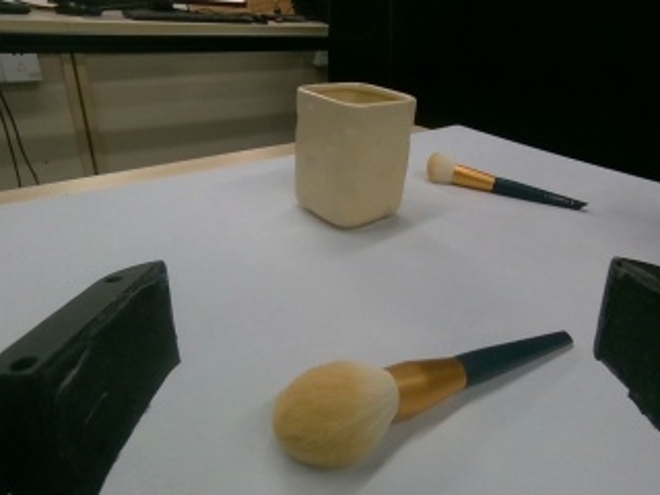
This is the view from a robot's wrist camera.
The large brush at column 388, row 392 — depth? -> approx. 19.6 cm
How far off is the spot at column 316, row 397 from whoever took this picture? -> approx. 18.3 cm
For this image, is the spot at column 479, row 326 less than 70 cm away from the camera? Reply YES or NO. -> YES
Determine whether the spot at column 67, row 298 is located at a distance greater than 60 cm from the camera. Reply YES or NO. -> NO
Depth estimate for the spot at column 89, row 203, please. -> approx. 40.9 cm
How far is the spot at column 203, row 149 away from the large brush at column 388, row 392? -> approx. 163.9 cm
